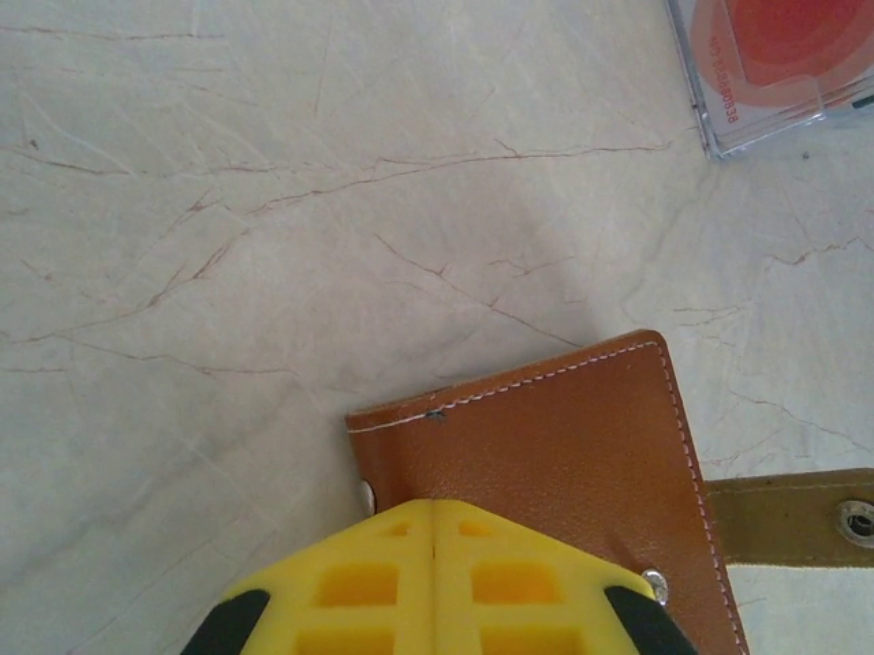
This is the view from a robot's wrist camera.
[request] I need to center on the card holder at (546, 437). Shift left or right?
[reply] Should be right.
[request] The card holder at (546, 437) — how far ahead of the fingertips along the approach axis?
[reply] Estimated 1.8 centimeters.
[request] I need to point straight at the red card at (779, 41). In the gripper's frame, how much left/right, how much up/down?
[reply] Shift 10.1 centimeters right and 8.0 centimeters up.
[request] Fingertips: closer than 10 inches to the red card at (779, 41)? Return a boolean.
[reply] True
